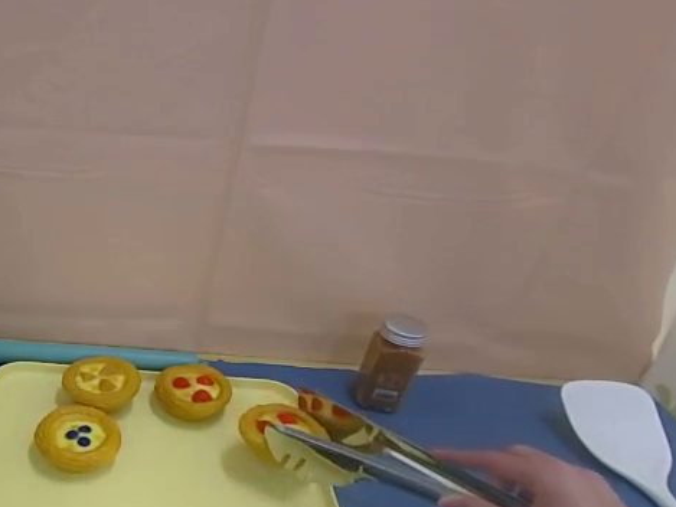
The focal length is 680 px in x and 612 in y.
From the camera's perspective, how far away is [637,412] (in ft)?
2.610

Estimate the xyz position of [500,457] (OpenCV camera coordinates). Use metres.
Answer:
(0.109, 0.161, 0.531)

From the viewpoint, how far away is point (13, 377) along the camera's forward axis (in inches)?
23.47

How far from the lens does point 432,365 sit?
0.850 m

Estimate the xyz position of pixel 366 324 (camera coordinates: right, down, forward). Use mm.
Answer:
(28, 86, 783)

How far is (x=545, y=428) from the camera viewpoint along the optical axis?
81.0 cm

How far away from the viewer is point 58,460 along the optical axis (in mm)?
514

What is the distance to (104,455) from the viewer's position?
533 mm

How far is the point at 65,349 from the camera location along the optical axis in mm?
682

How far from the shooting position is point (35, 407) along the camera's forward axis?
581 mm

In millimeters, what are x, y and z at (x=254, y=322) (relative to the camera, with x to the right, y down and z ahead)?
(-87, 82, 744)

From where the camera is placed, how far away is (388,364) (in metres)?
0.707
